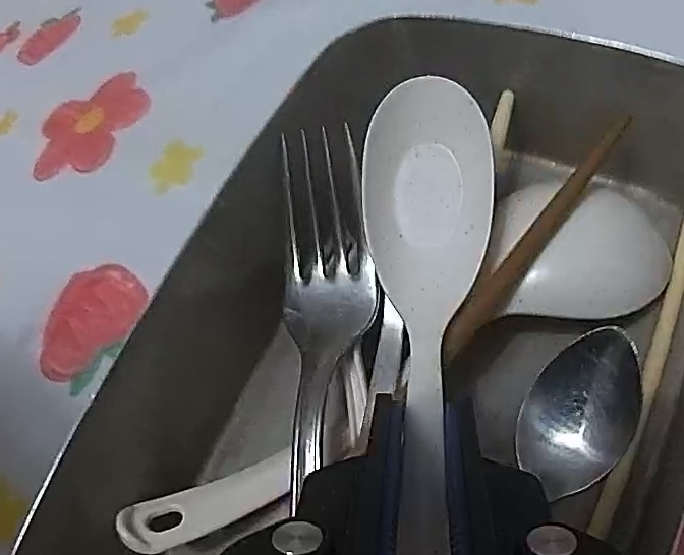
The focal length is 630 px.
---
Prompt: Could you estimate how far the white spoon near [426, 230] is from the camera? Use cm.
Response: 14.9 centimeters

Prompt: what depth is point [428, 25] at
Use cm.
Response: 17.0 centimeters

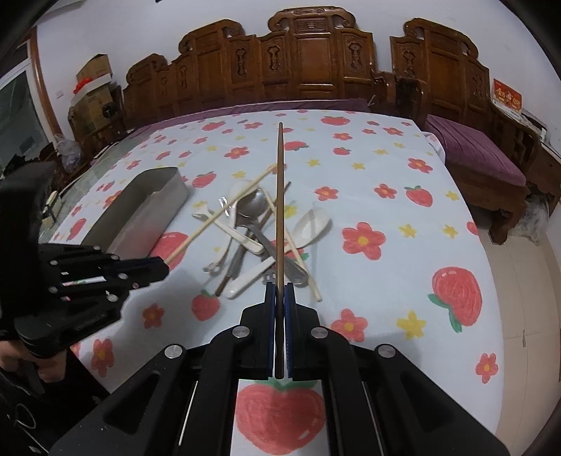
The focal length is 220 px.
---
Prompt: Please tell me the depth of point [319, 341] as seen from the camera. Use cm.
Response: 7.3 centimeters

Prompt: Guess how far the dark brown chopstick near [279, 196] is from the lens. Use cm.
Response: 15.7 centimeters

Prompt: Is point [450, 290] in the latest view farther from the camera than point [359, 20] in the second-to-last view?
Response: no

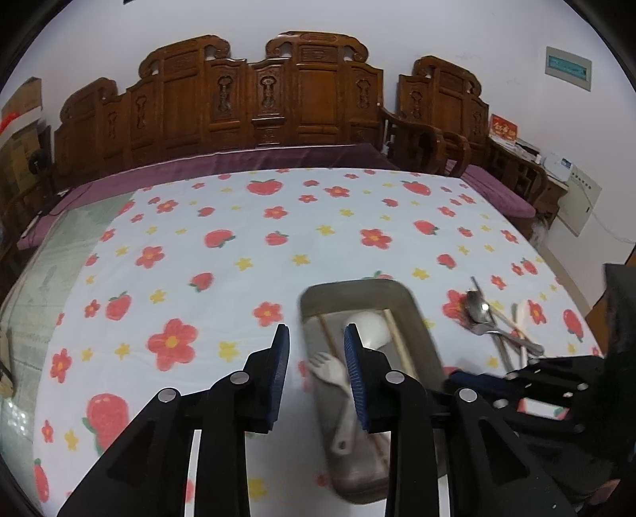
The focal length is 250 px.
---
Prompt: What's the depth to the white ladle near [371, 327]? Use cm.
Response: 24.9 centimeters

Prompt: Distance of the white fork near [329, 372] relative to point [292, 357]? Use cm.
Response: 5.0 centimeters

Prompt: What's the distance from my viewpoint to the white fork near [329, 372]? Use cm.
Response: 21.5 centimeters

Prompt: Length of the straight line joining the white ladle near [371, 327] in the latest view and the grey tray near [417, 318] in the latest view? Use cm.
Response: 4.9 centimeters

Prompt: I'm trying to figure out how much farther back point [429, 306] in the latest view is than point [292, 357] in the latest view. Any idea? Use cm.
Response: 5.8 centimeters

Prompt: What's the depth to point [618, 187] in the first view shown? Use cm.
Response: 18.1 centimeters

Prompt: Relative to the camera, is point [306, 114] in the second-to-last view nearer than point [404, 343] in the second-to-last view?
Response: no

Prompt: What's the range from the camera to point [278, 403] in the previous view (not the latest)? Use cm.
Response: 14.4 centimeters

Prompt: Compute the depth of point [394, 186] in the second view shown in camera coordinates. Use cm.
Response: 30.7 centimeters

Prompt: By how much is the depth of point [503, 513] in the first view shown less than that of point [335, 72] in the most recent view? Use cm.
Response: 84.6 centimeters

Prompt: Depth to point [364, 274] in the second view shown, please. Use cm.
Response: 21.8 centimeters

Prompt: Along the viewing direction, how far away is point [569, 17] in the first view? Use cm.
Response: 23.4 centimeters

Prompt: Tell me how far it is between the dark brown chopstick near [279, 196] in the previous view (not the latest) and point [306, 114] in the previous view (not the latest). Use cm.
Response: 54.2 centimeters

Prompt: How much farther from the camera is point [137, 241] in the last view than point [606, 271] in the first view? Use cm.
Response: 21.6 centimeters

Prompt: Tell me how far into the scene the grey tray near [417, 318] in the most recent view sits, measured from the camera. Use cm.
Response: 23.7 centimeters

